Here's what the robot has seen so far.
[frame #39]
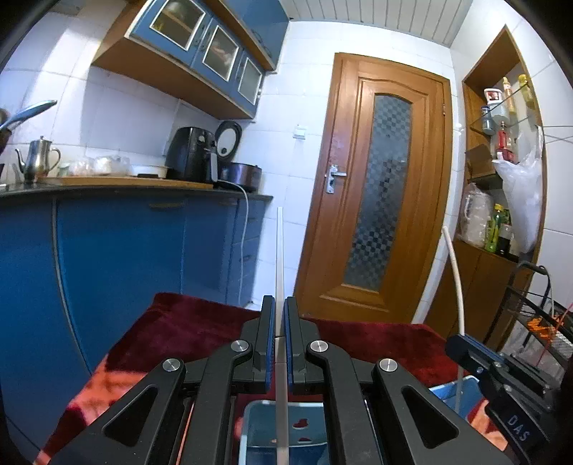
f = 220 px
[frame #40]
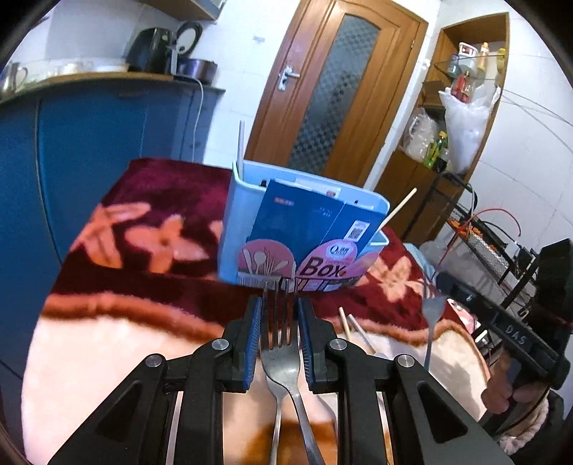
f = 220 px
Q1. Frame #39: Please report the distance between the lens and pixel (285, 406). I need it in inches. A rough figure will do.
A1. 4

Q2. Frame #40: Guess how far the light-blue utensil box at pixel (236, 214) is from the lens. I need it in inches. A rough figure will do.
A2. 7

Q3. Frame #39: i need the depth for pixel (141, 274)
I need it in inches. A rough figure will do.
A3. 22

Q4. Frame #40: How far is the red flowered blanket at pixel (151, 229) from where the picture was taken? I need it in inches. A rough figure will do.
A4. 9

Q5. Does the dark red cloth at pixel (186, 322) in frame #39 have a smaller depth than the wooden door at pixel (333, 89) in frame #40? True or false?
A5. True.

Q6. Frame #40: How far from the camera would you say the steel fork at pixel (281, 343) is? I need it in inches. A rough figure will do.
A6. 5

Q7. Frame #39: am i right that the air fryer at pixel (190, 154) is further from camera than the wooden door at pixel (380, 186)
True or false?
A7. False.

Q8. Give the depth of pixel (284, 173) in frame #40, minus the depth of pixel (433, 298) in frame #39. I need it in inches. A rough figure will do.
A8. -34

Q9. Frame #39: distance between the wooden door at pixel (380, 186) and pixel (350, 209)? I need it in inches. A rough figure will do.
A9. 9

